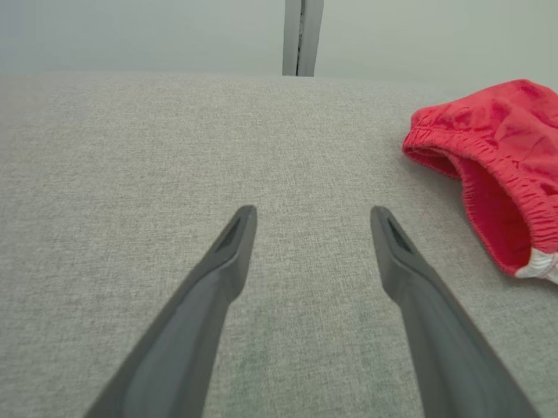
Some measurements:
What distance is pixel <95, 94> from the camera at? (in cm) 27.2 centimeters
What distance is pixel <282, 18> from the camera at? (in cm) 54.9 centimeters
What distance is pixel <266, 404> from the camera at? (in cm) 11.6 centimeters
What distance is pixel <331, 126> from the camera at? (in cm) 25.0 centimeters
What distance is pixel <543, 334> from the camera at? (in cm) 13.4 centimeters
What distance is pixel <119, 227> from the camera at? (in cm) 16.5 centimeters
